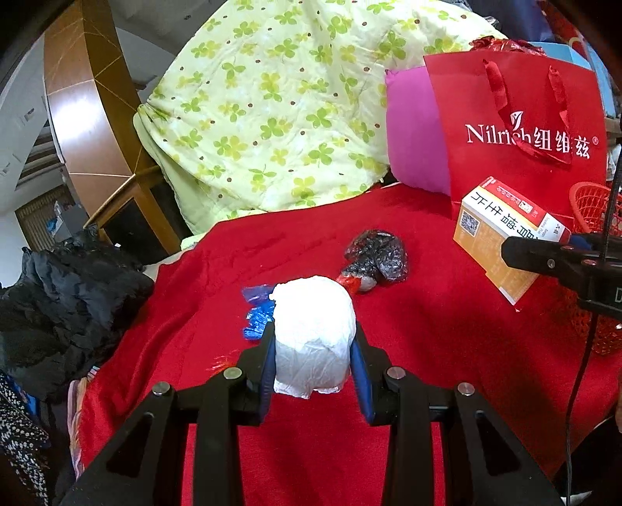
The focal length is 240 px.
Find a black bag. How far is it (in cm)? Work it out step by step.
Location: (377, 258)
Endpoints: (346, 250), (407, 260)
Apparent span = √((407 − 346)² + (260 − 250)²) = 62 px
Physical span ≈ 9.8 cm
Depth = focal length × physical span / apparent span = 240 × 9.8 / 62 = 37.9 cm
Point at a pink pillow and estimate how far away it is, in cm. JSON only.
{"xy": [416, 143], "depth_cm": 49.2}
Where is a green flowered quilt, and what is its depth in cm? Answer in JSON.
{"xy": [280, 109], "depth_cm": 81.0}
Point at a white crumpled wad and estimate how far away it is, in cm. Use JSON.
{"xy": [314, 334], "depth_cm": 9.9}
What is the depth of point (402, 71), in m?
0.48
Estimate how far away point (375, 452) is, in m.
0.18
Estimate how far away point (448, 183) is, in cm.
46.0
